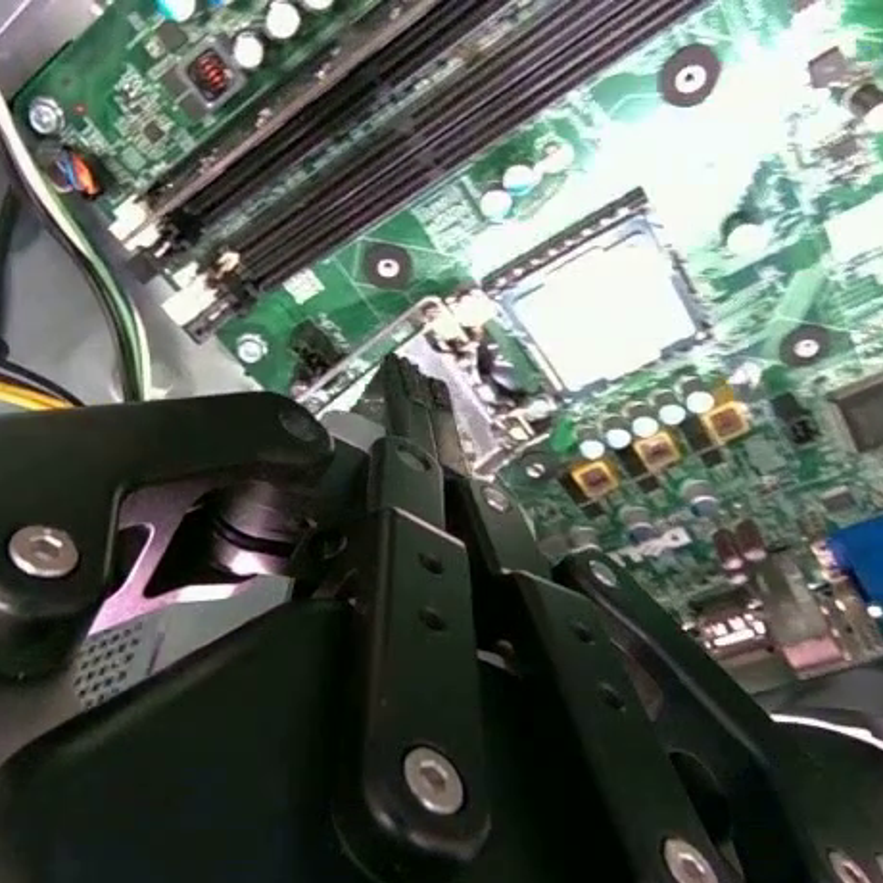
### Estimate the cpu near 609,310's real width, not how big it looks in the image. [cm] No need to be exact. Just the number.
3

